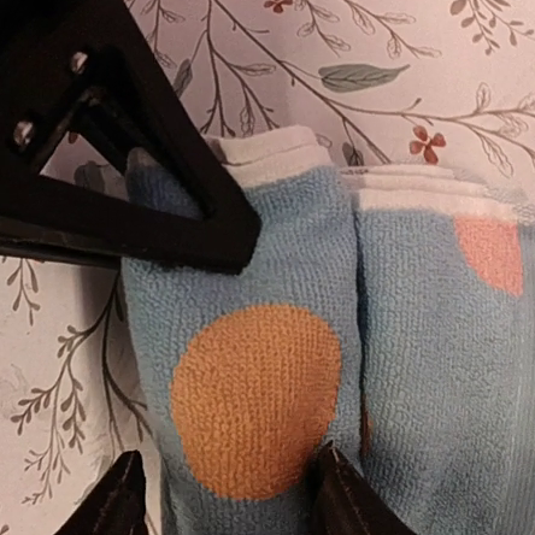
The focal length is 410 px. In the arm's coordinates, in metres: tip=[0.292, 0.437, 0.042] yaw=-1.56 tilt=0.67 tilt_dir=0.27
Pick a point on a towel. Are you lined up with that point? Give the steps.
Towel: pixel (250, 357)
Where the gripper would land if it went straight down: (229, 468)
Offset right in the picture ≈ 0.006 m
Offset up in the picture ≈ 0.028 m
Picture right, in the arm's axes = (cos(yaw), sin(yaw)) = (cos(-1.56), sin(-1.56)) = (0.011, -1.000)
Picture up, in the arm's axes = (-sin(yaw), cos(yaw)) = (1.000, 0.011)
Move = offset right × picture right + offset up × picture up = 0.006 × (0.011, -1.000) + 0.028 × (1.000, 0.011) = (0.028, -0.006) m
Goal = tip + move = (0.292, 0.437) + (0.028, -0.006) = (0.320, 0.431) m
Distance to move = √(0.028² + (-0.006)²) = 0.029 m
Lined up (within 0.02 m)? 0.029 ≥ 0.02, so no
